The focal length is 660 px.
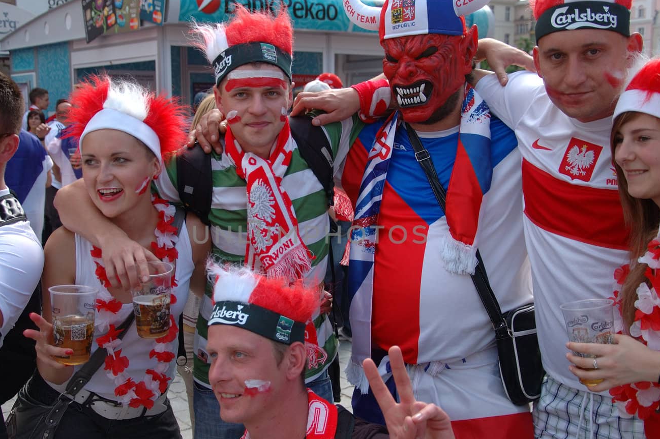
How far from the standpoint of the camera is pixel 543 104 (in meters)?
2.58

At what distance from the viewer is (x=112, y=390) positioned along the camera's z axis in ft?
8.14

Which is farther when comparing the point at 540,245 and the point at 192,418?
the point at 192,418

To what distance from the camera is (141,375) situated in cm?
253

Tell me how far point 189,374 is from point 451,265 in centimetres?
183

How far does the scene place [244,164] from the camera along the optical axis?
2.70 metres

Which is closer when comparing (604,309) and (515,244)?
(604,309)

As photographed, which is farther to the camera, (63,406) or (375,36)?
(375,36)

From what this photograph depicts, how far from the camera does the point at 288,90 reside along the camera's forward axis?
2837 millimetres

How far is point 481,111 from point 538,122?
0.88 ft

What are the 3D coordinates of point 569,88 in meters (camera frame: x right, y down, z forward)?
(0.82, -0.45, 2.32)

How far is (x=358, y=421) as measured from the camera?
2065mm

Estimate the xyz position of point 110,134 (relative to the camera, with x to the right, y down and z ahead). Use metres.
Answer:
(-0.83, -0.32, 2.49)

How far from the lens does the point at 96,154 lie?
8.17 feet

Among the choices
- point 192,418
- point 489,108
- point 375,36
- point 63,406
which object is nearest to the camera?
point 63,406

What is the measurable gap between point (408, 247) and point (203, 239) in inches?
34.0

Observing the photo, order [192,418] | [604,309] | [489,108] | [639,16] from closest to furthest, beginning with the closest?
1. [604,309]
2. [489,108]
3. [192,418]
4. [639,16]

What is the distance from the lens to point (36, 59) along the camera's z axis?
12382 mm

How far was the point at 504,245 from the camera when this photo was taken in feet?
8.71

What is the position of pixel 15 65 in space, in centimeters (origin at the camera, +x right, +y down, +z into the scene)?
(-645, -315, 1342)

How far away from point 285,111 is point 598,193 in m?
1.26

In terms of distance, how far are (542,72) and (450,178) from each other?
0.51 metres

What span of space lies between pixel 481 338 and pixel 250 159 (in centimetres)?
116
